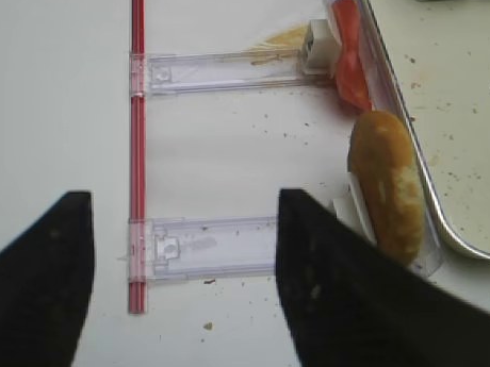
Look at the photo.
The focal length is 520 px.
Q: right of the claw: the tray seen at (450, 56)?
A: yes
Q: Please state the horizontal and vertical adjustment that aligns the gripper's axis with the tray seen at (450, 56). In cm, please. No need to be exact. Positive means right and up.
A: 21, -4
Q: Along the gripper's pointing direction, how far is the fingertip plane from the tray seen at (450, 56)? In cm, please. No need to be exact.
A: 29
